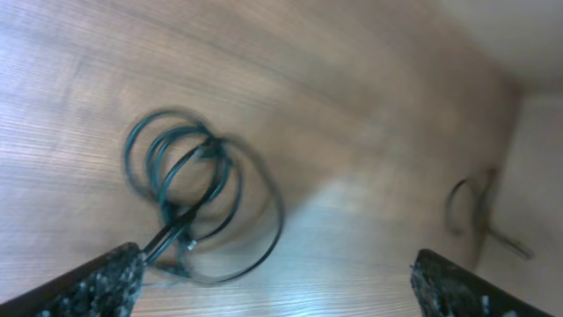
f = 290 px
point x=61, y=160 depth from viewpoint (centimeters) = 25.3
point x=403, y=138 depth from viewpoint (centimeters) = 50.8
point x=186, y=302 ↔ point x=61, y=160 distance (centimeters) = 20.7
distant one of point x=231, y=162, point x=106, y=192 = point x=231, y=162
point x=18, y=220–point x=231, y=162 distance (centimeters) = 19.9
point x=529, y=41 distance to camera (centimeters) = 53.8
